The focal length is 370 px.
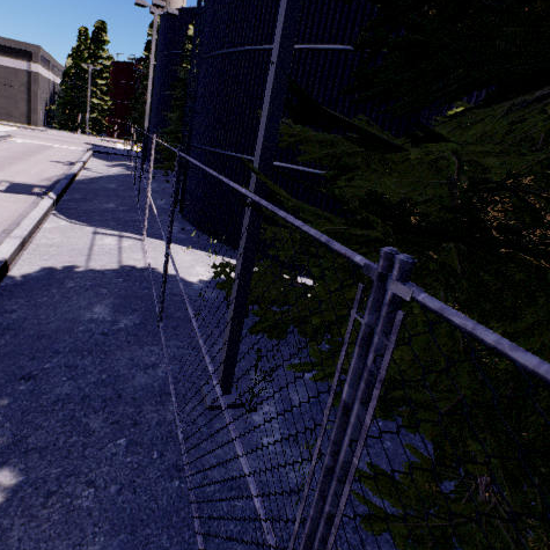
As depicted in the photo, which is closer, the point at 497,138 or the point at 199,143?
the point at 497,138

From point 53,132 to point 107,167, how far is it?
3182 cm

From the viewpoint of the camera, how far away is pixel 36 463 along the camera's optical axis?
408 centimetres

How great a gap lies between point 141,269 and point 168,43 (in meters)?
27.1

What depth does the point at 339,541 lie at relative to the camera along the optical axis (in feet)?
12.3

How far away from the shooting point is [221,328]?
7.05 meters

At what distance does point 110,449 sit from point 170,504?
3.09 feet

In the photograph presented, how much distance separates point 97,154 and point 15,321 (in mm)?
33336

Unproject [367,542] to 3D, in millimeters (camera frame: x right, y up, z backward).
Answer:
(863, -2524, -3811)

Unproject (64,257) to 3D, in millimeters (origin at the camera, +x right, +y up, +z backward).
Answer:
(-5520, 473, -9348)

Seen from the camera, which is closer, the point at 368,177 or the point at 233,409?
the point at 368,177

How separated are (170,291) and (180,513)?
5068mm

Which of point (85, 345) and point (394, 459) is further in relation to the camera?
point (85, 345)

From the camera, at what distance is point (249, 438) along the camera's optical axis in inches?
184

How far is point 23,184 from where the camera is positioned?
15.7 meters

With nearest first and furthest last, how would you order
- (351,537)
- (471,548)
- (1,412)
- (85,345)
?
(471,548) < (351,537) < (1,412) < (85,345)

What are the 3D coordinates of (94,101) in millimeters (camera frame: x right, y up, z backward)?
(-27907, 26822, -53493)

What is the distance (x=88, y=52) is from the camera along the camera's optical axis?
53222mm

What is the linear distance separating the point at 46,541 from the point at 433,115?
396 inches

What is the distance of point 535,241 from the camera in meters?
2.07

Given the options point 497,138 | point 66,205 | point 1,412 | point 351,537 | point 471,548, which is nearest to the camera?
point 471,548

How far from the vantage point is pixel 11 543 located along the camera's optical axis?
313 cm

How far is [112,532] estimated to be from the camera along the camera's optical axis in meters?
3.35
